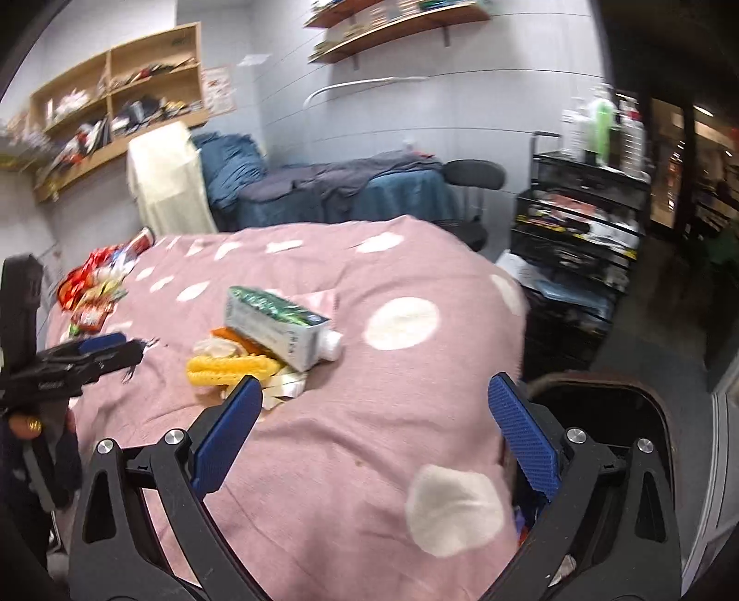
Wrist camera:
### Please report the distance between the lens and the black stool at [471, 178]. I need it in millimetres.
About 1156 mm.

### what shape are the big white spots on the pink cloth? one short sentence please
they're roundish, like ovals or circles.

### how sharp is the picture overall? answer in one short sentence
it's a bit soft and blurry, with the edges bent by a wide-angle lens.

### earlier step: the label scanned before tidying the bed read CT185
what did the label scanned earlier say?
it read CT185

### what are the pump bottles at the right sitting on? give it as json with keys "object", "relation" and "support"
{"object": "pump bottles", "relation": "on", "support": "black shelf rack"}

